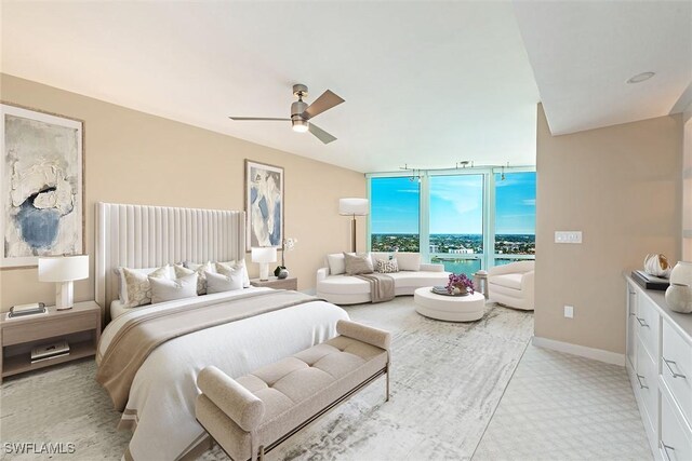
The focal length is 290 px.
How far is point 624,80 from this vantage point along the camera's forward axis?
208cm

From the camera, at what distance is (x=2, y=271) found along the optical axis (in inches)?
107

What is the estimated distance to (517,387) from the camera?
250 centimetres

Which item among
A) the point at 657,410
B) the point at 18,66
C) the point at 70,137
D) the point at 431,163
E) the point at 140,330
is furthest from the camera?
the point at 431,163

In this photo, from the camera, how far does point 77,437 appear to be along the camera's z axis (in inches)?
74.6

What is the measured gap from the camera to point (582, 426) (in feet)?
6.55

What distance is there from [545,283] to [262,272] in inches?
146

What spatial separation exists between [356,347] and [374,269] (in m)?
3.98

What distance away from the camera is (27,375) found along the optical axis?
2.63 metres

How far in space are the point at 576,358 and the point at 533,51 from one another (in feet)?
9.82

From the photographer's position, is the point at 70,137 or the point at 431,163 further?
the point at 431,163

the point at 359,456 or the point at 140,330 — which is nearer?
the point at 359,456

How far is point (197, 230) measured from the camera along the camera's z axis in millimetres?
3965

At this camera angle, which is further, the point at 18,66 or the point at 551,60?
the point at 18,66

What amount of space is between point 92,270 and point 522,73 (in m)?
4.64

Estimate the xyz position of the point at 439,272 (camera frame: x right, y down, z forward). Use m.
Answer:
(1.95, 0.88, 6.16)

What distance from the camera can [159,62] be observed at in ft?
8.03

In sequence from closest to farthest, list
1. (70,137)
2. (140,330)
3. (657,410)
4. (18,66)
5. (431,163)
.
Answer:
1. (657,410)
2. (140,330)
3. (18,66)
4. (70,137)
5. (431,163)

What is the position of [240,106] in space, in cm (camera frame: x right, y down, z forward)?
(-119, -140, 332)

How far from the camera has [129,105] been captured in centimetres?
337

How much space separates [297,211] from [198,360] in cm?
395

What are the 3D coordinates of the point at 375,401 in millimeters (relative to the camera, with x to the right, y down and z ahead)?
(231, 1329, 2293)

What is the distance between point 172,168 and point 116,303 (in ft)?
5.77
